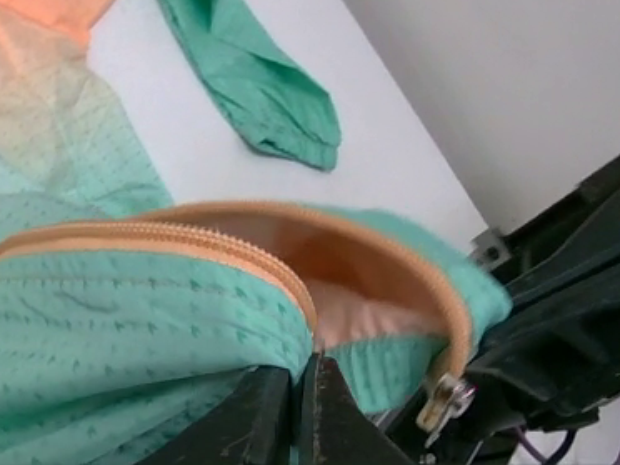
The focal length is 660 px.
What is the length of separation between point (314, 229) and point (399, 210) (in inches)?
18.45

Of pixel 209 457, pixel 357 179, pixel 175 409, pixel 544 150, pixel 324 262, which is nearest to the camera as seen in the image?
pixel 209 457

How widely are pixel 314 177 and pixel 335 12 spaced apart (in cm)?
24.8

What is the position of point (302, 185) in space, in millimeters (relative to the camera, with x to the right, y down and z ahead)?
(-6, -38, 550)

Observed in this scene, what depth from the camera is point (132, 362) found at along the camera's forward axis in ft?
0.440

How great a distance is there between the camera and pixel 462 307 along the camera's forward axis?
17.0 centimetres

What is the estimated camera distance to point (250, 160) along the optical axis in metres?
0.520

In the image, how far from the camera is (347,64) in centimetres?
69.0

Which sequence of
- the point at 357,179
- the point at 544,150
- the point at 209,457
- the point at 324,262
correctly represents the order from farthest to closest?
the point at 544,150 → the point at 357,179 → the point at 324,262 → the point at 209,457

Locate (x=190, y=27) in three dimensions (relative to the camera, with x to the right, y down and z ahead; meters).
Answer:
(-0.094, -0.161, 0.535)

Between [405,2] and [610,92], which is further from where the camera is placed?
[405,2]

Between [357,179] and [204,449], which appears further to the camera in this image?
[357,179]

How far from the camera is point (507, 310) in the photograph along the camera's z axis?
0.187 metres

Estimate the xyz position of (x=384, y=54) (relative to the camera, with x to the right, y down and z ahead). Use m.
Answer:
(0.086, -0.204, 0.772)

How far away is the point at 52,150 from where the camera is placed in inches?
14.98

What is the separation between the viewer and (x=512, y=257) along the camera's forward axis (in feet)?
0.833

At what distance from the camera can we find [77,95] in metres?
0.413

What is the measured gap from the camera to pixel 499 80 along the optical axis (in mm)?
732

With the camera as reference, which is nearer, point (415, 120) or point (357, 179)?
point (357, 179)

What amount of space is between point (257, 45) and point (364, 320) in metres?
0.437

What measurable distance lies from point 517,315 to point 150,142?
1.081ft

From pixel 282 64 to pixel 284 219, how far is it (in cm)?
43.2

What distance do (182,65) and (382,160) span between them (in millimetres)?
223
